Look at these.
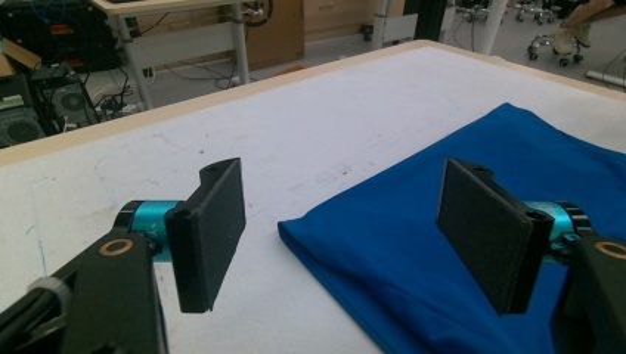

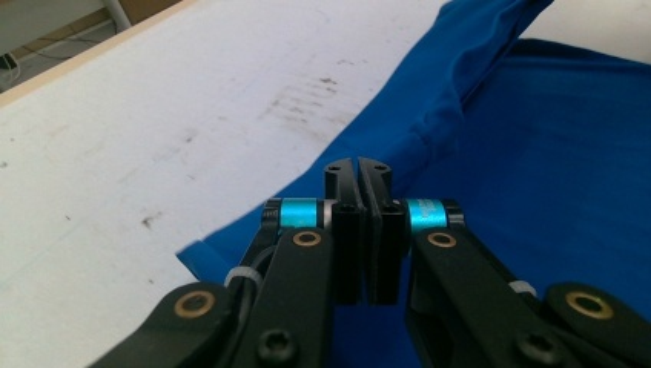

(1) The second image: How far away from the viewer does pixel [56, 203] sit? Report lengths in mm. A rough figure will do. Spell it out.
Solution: two hundred thirty-one millimetres
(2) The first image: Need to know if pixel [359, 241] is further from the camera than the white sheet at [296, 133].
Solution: no
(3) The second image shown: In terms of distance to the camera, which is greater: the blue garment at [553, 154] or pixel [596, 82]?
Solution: pixel [596, 82]
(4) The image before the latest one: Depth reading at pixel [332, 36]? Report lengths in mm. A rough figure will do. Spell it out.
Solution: two thousand nine hundred one millimetres
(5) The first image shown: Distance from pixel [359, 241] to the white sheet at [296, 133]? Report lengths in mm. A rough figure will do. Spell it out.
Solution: one hundred seventy-two millimetres
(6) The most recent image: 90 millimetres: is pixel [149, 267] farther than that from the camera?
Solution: yes
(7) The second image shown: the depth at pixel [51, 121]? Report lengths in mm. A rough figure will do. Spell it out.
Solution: two hundred ninety-six millimetres
